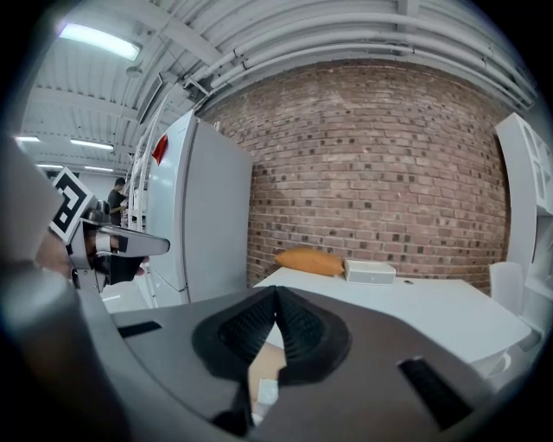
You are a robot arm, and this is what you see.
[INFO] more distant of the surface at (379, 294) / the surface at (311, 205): The surface at (311, 205).
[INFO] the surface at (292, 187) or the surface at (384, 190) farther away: The surface at (292, 187).
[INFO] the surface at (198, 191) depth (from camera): 22.0 inches.
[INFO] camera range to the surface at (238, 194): 32.7 inches.
